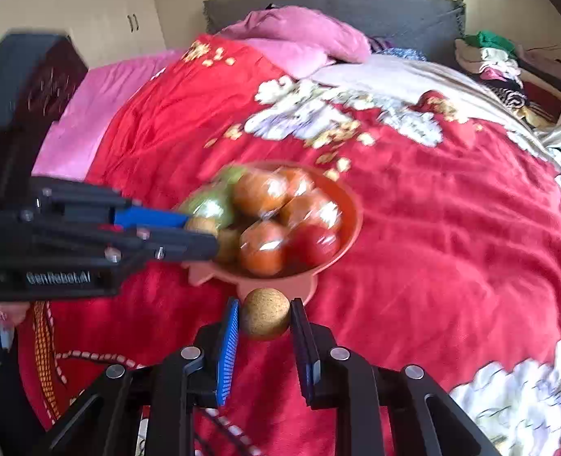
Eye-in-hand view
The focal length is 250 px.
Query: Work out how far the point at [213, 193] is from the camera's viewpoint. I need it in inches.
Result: It's roughly 7.6 inches from the lens.
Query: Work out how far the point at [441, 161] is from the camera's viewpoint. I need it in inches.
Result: It's roughly 9.3 inches from the lens.
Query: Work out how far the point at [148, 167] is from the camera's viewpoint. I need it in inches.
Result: It's roughly 12.1 inches from the lens.
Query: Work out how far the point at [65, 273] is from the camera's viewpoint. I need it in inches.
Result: It's roughly 2.4 inches from the lens.
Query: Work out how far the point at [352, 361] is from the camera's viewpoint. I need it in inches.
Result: It's roughly 2.8 inches from the lens.
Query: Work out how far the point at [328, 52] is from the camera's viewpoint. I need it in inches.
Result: It's roughly 30.6 inches from the lens.
